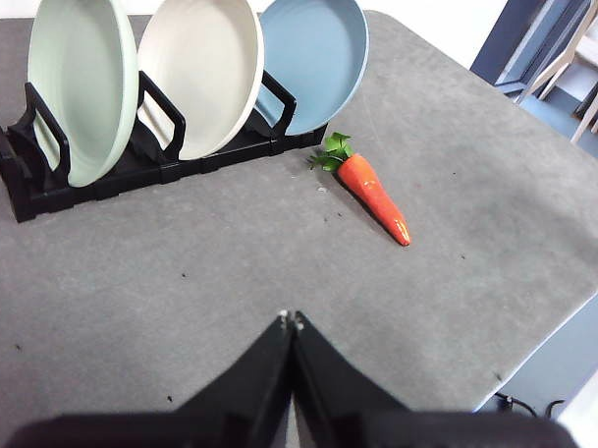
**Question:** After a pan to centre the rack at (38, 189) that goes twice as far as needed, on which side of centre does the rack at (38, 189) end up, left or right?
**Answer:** right

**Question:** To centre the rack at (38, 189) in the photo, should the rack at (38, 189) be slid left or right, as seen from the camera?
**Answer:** right

